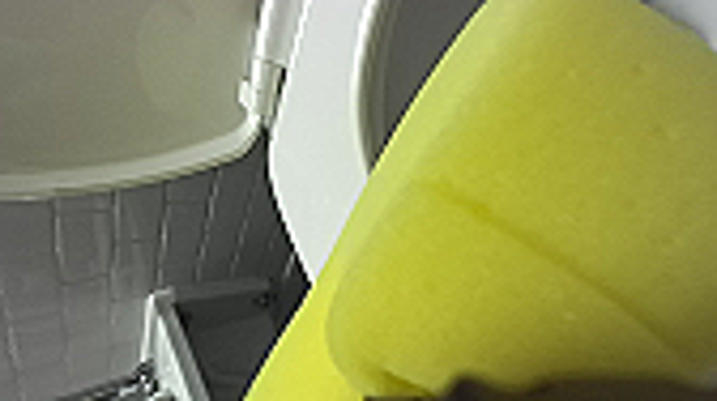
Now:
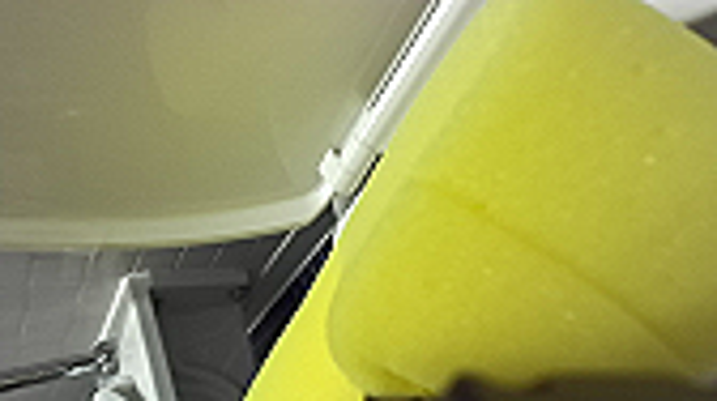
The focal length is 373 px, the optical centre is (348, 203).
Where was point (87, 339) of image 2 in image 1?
[130, 365]
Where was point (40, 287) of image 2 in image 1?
[75, 314]
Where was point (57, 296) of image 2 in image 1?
[92, 321]
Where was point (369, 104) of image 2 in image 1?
[262, 23]
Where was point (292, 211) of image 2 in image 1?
[225, 143]
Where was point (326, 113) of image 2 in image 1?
[228, 40]
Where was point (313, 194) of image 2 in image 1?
[242, 125]
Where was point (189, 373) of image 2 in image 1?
[225, 381]
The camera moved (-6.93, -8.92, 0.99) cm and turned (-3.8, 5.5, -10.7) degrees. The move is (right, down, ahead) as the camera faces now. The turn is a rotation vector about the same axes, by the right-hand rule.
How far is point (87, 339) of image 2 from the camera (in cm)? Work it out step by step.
In image 1: (130, 365)
Lens distortion: small
Without the rotation = (130, 365) rotated by (3.8, -5.5, 10.7) degrees = (59, 298)
Parallax in y = 298 - 339 = -41 px
Pixels from centre = 298 - 203 = 95 px
Depth = (focal length * move down - pixels from centre * move ahead) / parallax = (373 * (-8.92) - 95 * 0.99) / (-41) = (-3327.16 - 94.05) / (-41) = -3421.21 / (-41) = 83.4 cm
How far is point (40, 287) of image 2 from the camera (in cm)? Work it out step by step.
In image 1: (75, 314)
Lens distortion: small
Without the rotation = (75, 314) rotated by (3.8, -5.5, 10.7) degrees = (5, 236)
Parallax in y = 236 - 287 = -51 px
Pixels from centre = 236 - 203 = 33 px
Depth = (focal length * move down - pixels from centre * move ahead) / parallax = (373 * (-8.92) - 33 * 0.99) / (-51) = (-3327.16 - 32.67) / (-51) = -3359.83 / (-51) = 65.9 cm
